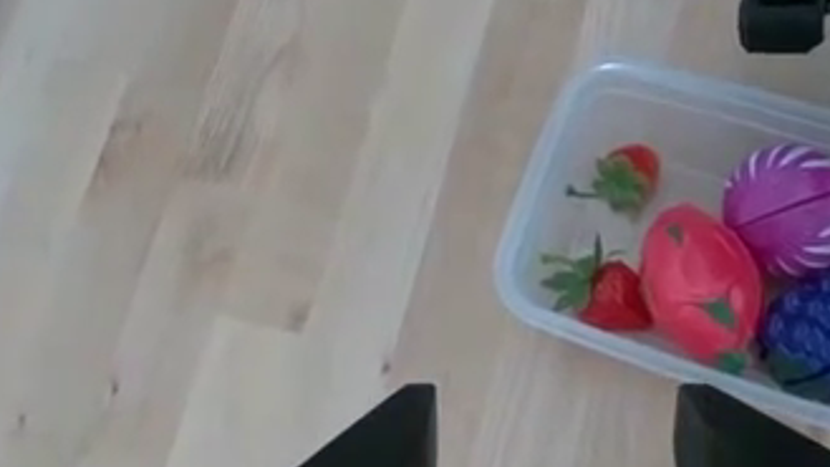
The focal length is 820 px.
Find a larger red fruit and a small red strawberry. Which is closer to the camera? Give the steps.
Larger red fruit: at (697, 268), depth: about 32.0 cm
Small red strawberry: at (629, 167), depth: about 37.1 cm
Comparison: 32.0 < 37.1
Closer: larger red fruit
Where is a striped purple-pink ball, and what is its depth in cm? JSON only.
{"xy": [788, 193], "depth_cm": 32.5}
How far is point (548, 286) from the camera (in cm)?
36.3
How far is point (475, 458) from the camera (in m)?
0.37
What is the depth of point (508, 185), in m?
0.40
